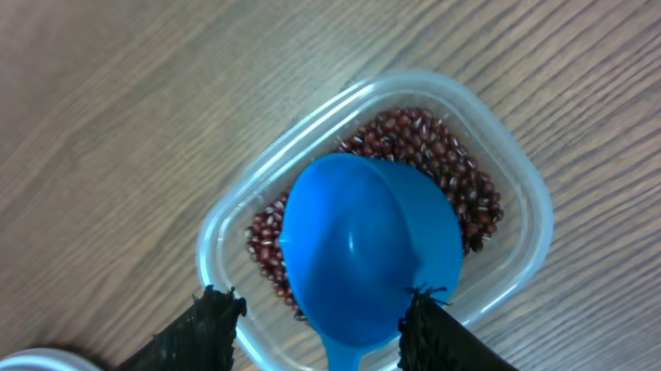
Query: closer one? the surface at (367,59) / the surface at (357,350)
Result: The surface at (357,350).
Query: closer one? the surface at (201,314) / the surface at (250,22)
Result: The surface at (201,314).
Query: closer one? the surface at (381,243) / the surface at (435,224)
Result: The surface at (435,224).
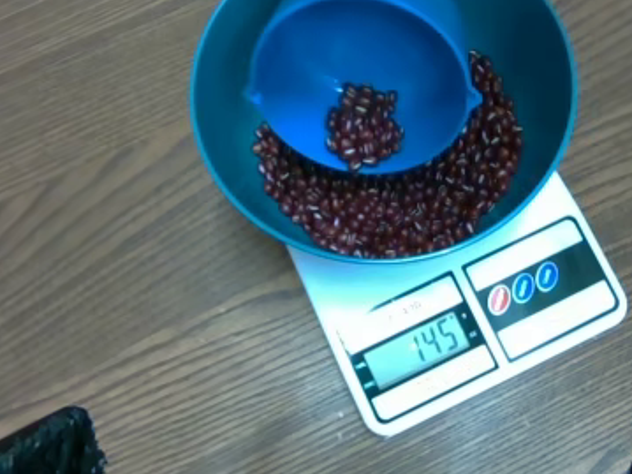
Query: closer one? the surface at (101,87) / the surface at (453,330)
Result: The surface at (453,330).
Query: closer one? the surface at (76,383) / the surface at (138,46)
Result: The surface at (76,383).
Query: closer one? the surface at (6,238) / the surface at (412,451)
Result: The surface at (412,451).
